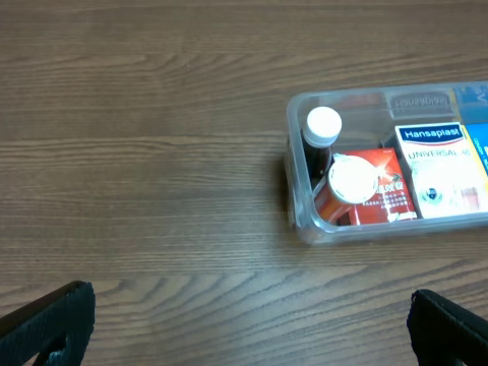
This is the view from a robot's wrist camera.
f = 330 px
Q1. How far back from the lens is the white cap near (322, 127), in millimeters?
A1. 271mm

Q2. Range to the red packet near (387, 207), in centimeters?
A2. 33.2cm

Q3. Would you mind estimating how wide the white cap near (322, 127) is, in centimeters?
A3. 2.8cm

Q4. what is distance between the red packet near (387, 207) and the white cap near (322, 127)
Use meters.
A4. 0.122m

